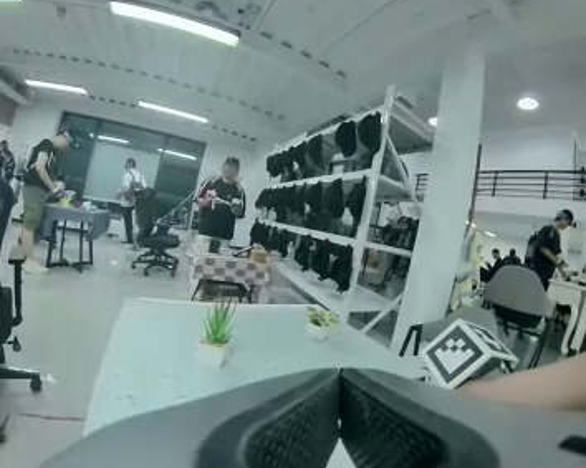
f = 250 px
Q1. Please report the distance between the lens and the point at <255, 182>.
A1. Roughly 540.0 centimetres

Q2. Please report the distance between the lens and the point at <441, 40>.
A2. Roughly 169.1 centimetres

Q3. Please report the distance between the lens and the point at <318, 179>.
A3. Roughly 192.9 centimetres

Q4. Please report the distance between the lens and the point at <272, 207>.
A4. Roughly 272.6 centimetres

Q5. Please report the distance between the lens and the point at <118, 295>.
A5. Roughly 242.4 centimetres

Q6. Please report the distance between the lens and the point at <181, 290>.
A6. Roughly 303.9 centimetres

